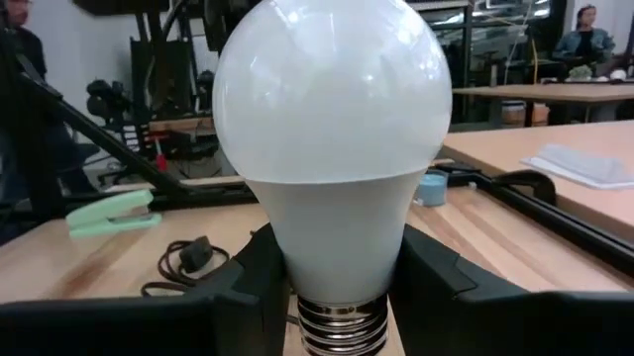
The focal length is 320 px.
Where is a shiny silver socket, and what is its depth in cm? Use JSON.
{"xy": [344, 330], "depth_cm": 8.5}
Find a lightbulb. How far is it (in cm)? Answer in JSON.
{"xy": [333, 83], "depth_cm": 6.1}
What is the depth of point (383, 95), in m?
0.063
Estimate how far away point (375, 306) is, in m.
0.087
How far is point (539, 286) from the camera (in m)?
0.281
